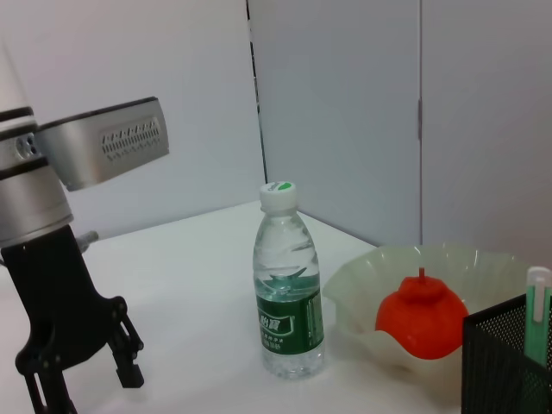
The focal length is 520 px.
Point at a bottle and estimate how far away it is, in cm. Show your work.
Location: (289, 294)
Endpoints: (279, 182), (294, 377)
Span in the image = sqrt((294 - 279)^2 + (377 - 182)^2) = 196 px
True span: about 18.2 cm
Distance = focal length * true span / span in the image = 520 * 18.2 / 196 = 48.3 cm
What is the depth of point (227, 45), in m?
0.903
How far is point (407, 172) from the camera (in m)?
0.660
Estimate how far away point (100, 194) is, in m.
0.876
